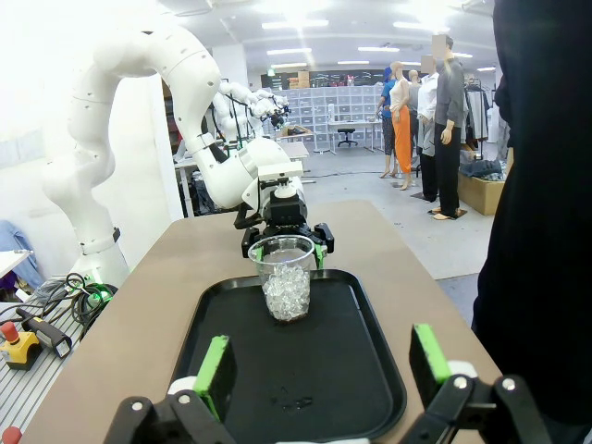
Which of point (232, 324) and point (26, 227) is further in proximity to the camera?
point (26, 227)

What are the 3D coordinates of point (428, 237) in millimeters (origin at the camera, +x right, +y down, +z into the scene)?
(1213, 39, 2789)

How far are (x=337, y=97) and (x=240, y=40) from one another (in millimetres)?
2019

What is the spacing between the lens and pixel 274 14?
437.5 centimetres

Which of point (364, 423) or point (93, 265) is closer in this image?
point (364, 423)

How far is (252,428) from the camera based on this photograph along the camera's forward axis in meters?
0.292

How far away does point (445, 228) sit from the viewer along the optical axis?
2.898m

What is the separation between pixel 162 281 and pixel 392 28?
5879 mm

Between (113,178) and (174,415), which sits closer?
(174,415)

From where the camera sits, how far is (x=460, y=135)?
9.459 ft

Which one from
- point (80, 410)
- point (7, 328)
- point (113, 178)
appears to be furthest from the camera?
point (113, 178)

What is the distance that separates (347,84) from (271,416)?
6070 millimetres

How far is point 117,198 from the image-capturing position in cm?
182.5

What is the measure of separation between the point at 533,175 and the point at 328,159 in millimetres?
6327

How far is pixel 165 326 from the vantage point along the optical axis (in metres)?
0.473

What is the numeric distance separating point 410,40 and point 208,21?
3.613 m

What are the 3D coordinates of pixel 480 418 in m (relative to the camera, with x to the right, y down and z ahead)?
(0.060, 0.058, 0.083)

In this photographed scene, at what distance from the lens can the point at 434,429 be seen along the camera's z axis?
0.073 metres

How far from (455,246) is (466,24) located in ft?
14.152

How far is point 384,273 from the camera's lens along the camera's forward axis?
540 mm

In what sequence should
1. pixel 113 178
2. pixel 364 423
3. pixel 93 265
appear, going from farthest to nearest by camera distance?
pixel 113 178
pixel 93 265
pixel 364 423

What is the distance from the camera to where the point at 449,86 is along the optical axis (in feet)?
8.549

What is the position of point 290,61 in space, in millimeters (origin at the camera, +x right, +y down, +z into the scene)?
(14, -2990, 5387)
